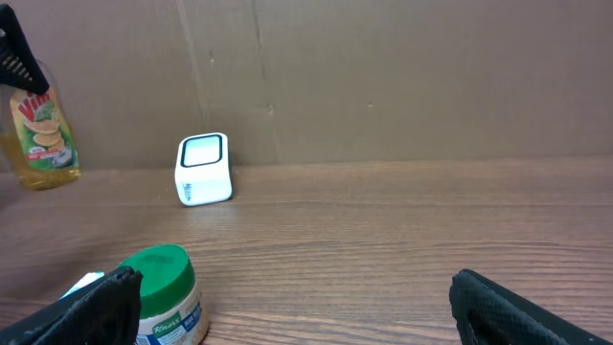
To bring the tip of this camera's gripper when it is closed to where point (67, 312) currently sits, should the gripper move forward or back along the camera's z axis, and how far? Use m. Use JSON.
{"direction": "back", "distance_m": 0.028}

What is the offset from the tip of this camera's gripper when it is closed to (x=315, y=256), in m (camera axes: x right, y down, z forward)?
(0.015, 0.071, 0.291)

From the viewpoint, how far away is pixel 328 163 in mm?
638

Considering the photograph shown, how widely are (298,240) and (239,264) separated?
0.083 metres

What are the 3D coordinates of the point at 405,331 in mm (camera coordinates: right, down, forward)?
(93, 146, 281)

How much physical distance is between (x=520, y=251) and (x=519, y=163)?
0.864 ft

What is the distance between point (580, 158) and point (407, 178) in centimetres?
31.5

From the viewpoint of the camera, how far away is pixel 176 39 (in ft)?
1.926

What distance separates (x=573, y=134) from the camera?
0.543 meters

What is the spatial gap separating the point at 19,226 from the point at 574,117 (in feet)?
3.192

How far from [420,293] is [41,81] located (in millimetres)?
441

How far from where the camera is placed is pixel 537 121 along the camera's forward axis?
54.3cm

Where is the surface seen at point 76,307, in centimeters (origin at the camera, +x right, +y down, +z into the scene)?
(-5.1, 3.0, 6.9)

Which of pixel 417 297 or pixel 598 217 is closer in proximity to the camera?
pixel 417 297

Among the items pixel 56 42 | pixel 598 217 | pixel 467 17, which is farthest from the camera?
pixel 56 42

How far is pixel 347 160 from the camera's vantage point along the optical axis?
2.084 feet

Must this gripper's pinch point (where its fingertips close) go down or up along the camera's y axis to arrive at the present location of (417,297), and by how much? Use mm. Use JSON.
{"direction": "down", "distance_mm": 93}

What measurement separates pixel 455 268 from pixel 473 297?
29.7 centimetres

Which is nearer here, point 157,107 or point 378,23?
point 378,23

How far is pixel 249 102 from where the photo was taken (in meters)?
0.616

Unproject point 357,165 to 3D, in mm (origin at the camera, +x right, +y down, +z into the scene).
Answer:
(107, -11, 618)

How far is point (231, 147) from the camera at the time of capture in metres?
0.667

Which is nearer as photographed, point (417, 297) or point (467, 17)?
point (417, 297)

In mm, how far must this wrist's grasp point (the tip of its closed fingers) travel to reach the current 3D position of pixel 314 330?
228

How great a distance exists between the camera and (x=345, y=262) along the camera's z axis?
0.371m

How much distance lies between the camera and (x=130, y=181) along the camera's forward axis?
2.158 feet

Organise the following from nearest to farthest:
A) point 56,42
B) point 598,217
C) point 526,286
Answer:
point 526,286 < point 598,217 < point 56,42
